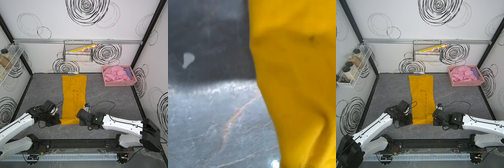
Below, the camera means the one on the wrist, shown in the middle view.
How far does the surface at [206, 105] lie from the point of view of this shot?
15.4 cm

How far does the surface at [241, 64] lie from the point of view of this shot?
14.6 cm

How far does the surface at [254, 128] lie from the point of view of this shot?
17.8 cm

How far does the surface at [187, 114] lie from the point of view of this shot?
15.4 cm

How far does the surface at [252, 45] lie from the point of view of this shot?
13.0 cm

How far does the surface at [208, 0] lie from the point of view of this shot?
12.4 cm

